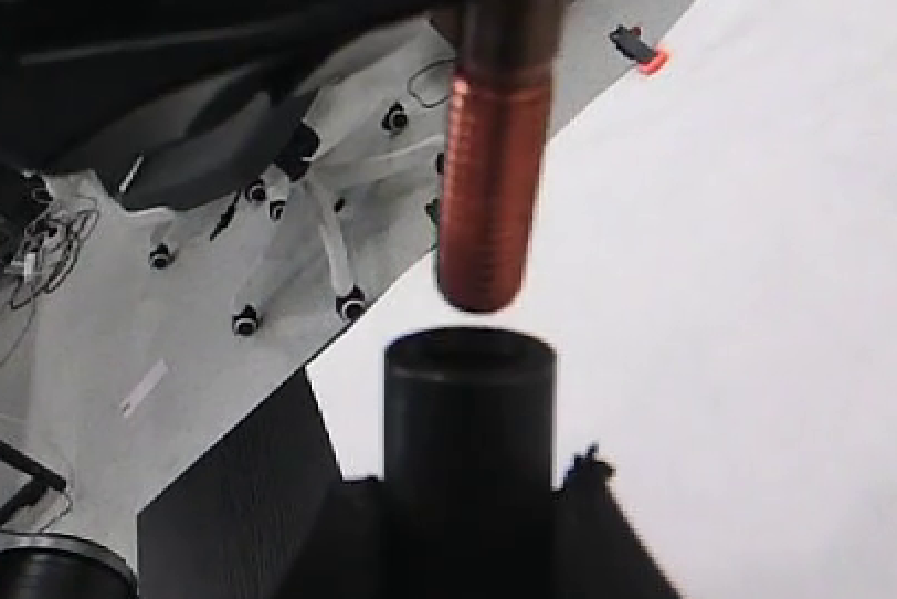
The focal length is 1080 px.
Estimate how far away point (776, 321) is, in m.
0.495
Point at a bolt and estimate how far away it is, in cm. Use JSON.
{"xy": [489, 166], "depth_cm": 11.3}
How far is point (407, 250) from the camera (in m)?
2.320
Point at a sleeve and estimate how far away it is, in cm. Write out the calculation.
Pixel: (467, 432)
Edge pixels: (383, 510), (553, 513)
Apparent size = sqrt((553 - 383)**2 + (513 - 510)**2) = 170 px
Actual size ~ 1.7 cm
Distance = focal length * actual size / apparent size = 1080 * 1.7 / 170 = 10.8 cm
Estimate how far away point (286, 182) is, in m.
2.639
